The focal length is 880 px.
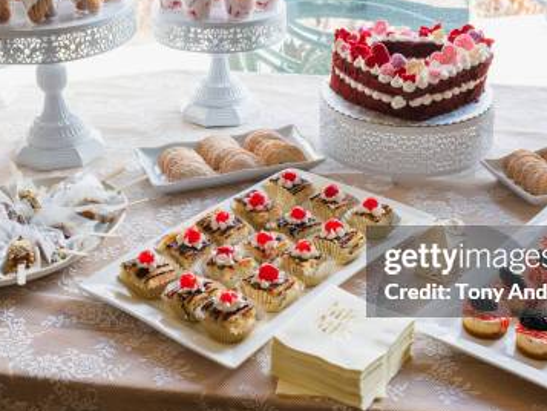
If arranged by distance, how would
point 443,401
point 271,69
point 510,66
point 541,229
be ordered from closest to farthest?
point 443,401
point 541,229
point 271,69
point 510,66

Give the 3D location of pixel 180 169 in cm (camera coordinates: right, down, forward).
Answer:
(-20, -8, 184)

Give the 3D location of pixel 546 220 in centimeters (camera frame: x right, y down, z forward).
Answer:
(51, 3, 165)

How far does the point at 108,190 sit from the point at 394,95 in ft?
1.97

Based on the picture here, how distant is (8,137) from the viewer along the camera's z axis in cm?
212

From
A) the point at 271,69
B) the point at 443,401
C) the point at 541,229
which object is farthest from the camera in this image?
the point at 271,69

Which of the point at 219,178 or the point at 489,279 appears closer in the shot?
the point at 489,279

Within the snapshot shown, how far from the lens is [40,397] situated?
136cm

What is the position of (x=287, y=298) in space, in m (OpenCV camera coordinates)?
(0.02, 0.15, 1.45)

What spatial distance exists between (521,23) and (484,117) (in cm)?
329

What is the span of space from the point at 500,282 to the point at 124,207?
2.35 ft

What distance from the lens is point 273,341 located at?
131 cm

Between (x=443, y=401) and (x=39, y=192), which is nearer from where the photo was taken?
(x=443, y=401)

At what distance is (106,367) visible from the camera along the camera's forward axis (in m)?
1.37

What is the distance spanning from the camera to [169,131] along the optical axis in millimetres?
2133

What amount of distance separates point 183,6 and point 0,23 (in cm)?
42

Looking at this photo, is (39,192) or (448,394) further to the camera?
(39,192)

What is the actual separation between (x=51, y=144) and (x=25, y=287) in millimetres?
511

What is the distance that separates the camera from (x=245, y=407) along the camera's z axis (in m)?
1.30

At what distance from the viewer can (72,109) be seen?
2.24 metres

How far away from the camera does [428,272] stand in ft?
5.01

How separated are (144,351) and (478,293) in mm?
544

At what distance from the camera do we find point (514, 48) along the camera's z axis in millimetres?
4523
